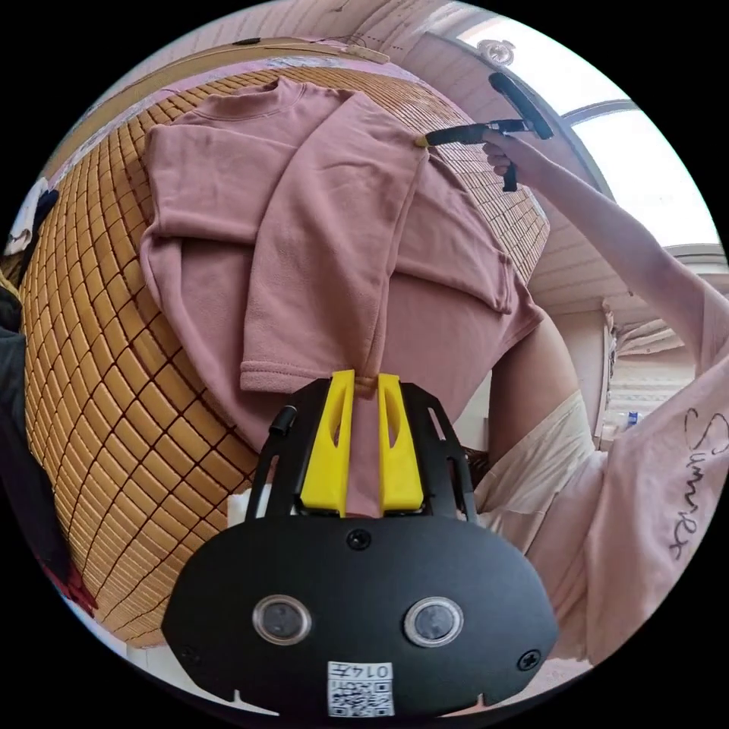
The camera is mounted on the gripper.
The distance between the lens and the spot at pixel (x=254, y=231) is 151 mm.
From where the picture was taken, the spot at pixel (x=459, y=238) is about 267 mm away.
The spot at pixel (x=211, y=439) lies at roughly 150 mm from the camera.
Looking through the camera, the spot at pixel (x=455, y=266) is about 256 mm away.
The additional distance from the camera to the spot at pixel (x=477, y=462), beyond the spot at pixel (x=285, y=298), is 213 mm.
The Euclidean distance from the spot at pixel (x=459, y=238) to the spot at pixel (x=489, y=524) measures 461 mm.
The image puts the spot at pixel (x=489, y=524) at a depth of 269 mm.
